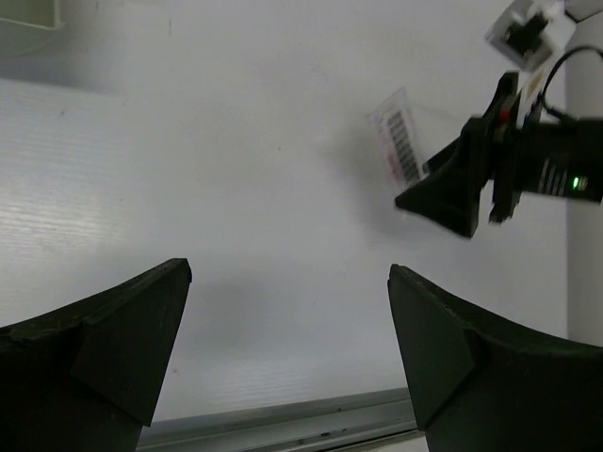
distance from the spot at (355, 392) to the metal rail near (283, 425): 0.098 meters
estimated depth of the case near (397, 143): 0.352 meters
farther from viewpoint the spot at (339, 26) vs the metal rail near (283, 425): the spot at (339, 26)
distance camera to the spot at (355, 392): 0.445 meters
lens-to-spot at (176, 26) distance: 0.366 meters
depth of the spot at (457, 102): 0.560 meters
